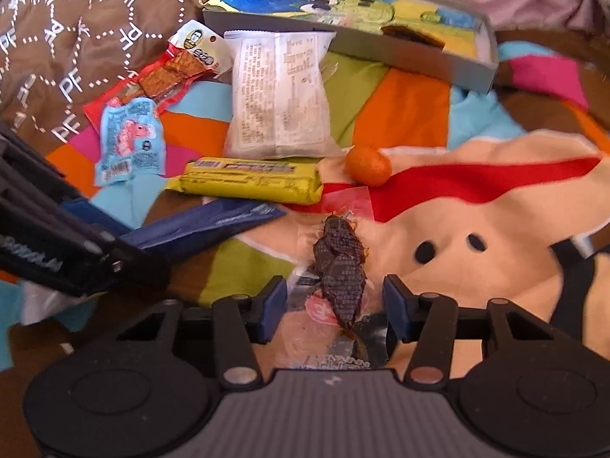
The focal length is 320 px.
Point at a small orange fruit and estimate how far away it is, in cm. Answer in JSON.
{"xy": [368, 166], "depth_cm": 23.6}
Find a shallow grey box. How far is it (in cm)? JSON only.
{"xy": [417, 55], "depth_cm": 27.9}
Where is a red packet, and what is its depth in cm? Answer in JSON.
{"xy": [168, 76], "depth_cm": 27.3}
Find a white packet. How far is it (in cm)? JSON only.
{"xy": [280, 97], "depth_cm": 24.4}
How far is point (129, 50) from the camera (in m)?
0.287
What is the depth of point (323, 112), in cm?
24.8
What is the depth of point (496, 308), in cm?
8.3
